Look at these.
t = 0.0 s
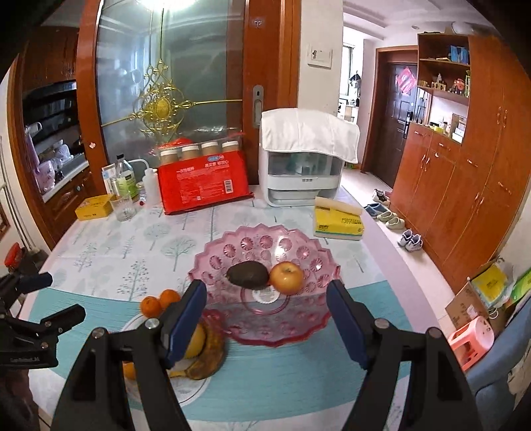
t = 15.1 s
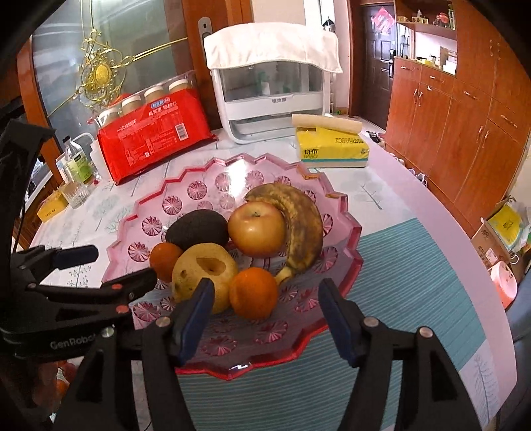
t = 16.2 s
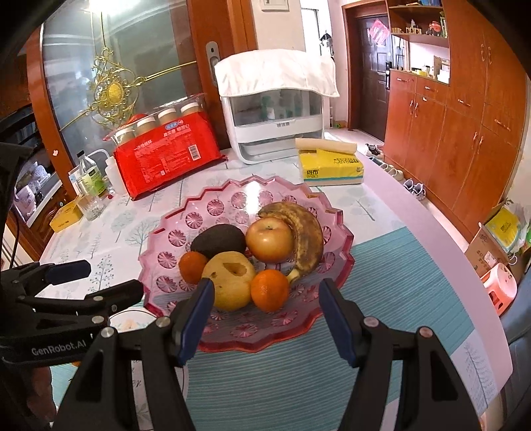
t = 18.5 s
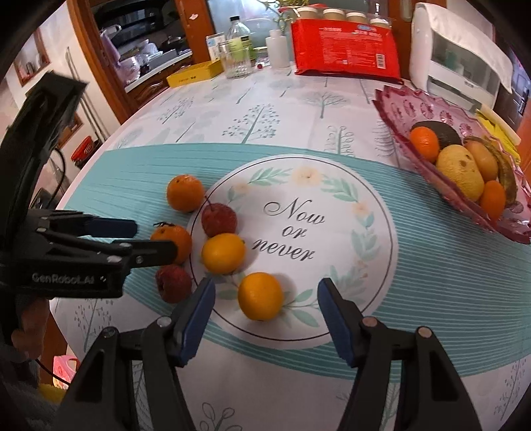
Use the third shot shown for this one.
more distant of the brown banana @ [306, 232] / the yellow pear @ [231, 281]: The brown banana.
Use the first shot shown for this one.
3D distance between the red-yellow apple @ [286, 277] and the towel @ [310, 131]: 38.8 cm.
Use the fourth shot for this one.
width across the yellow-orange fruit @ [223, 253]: 3.6 cm.
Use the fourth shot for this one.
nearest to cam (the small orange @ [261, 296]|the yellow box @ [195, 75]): The small orange.
